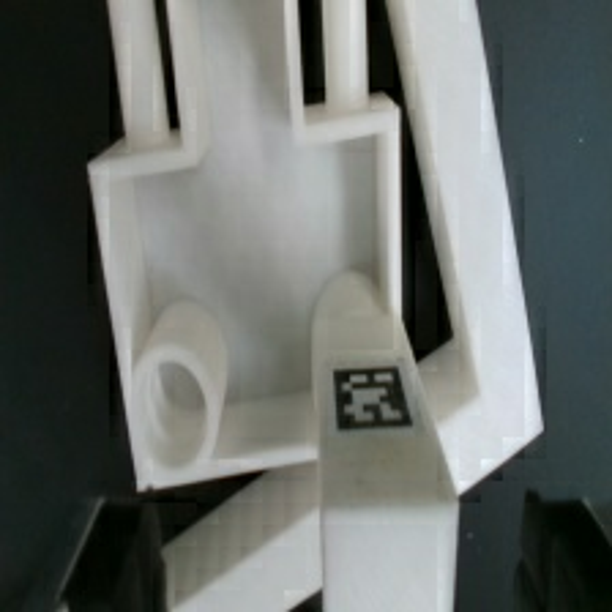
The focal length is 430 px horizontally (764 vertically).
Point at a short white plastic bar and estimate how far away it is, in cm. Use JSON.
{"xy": [342, 75], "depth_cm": 15.0}
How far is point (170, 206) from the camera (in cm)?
17.2
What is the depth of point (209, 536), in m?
0.193
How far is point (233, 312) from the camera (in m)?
0.182
